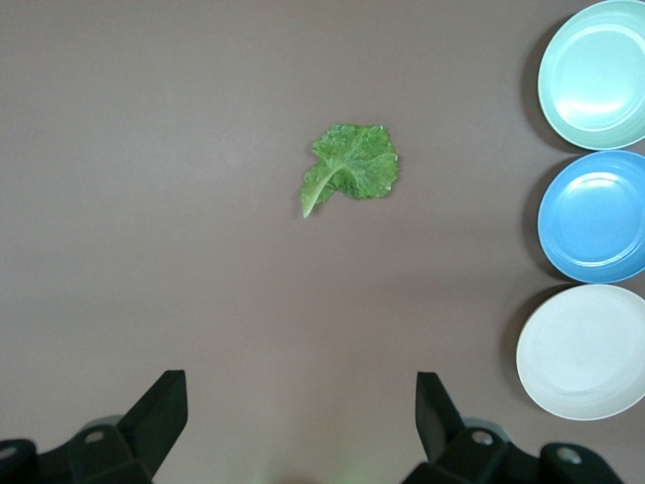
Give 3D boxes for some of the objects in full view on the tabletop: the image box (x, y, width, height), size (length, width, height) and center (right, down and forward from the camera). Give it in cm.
- green lettuce leaf: [299, 124, 99, 94]; [15.0, 11.5, 2.4]; [3.4, -11.6, 58.4] cm

